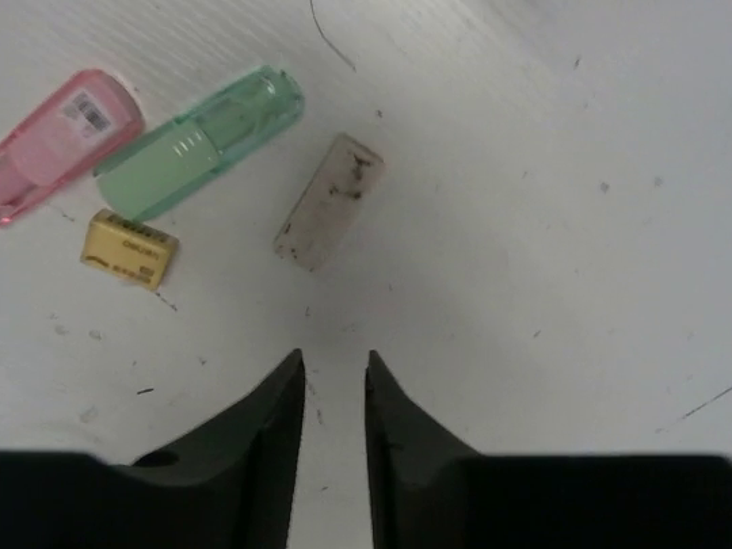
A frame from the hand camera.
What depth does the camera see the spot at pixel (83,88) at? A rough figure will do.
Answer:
around 18 cm
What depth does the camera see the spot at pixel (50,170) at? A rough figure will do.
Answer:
around 20 cm
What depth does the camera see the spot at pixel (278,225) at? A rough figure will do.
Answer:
around 22 cm
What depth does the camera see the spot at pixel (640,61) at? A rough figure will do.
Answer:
around 20 cm
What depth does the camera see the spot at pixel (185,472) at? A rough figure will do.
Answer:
around 7 cm
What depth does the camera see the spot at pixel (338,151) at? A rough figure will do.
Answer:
around 21 cm
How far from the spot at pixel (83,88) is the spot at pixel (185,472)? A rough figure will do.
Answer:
around 17 cm
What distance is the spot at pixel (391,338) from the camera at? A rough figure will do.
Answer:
around 25 cm
